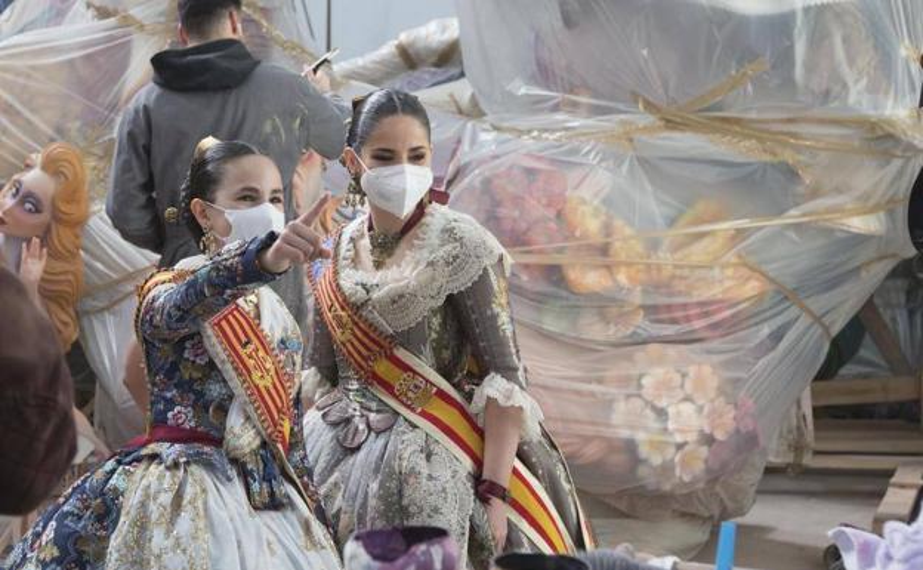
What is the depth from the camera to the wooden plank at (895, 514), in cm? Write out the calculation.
Edge pixels: (872, 530), (922, 485)
Actual span parallel to the image plane ≈ 20.4 cm
Span in pixels = √((922 − 872)² + (530 − 485)²) = 67 px
Focal length ≈ 1490 px
Depth = focal length × actual span ÷ span in pixels = 1490 × 20.4 ÷ 67 = 453.7 cm
